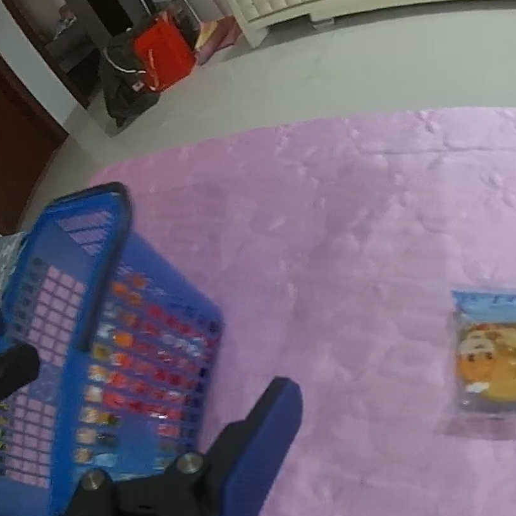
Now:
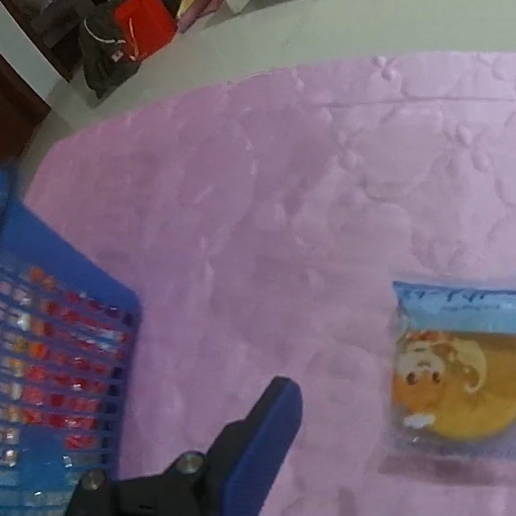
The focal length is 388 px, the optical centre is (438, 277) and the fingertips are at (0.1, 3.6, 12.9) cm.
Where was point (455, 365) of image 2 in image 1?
[502, 346]
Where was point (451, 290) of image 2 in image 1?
[494, 295]
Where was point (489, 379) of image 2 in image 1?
out of view
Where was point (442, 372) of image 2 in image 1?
[493, 352]
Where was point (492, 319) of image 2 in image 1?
out of view
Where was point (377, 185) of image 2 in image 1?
[430, 219]
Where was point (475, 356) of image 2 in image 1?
out of view
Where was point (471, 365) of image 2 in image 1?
[513, 345]
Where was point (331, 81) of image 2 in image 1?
[382, 131]
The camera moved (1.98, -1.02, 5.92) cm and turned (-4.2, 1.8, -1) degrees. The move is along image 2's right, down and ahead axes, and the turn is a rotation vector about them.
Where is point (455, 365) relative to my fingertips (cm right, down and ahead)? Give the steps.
Same point in image 1: (502, 346)
Lens distortion: small
With the camera's turn undone = (502, 346) rotated by (4.2, -1.8, 1) degrees = (488, 318)
Shift in y = 318 - 365 = -47 px
Pixels from centre = 318 - 277 = 41 px
Depth = (focal length * move down - pixels from centre * move ahead) / shift = (388 * (-1.02) - 41 * 5.92) / (-47) = (-395.76 - 242.72) / (-47) = -638.48 / (-47) = 13.6 cm
Right of the camera = (x - centre x) * depth / focal length = (455 - 438) * 13.6 / 388 = 0.6 cm
Down from the camera = (y - centre y) * depth / focal length = (365 - 277) * 13.6 / 388 = 3.1 cm
From the fingertips = (right, down, depth) - fingertips = (0.6, 3.1, 13.6) - (0.1, 3.6, 12.9) = (0.5, -0.5, 0.7) cm
Would closing now pinch that exact spot? maybe
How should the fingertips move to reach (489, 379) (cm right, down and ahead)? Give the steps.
Same point in image 1: out of view, so can't triangulate
Depth by eye ~ 13.4 cm
Right of the camera ~ 1.8 cm
Down from the camera ~ 3.7 cm
From the fingertips = (right, down, depth) - fingertips = (1.8, 3.7, 13.4) - (0.1, 3.6, 12.9) = (1.7, 0.1, 0.5) cm
Would closing now pinch that exact spot? yes
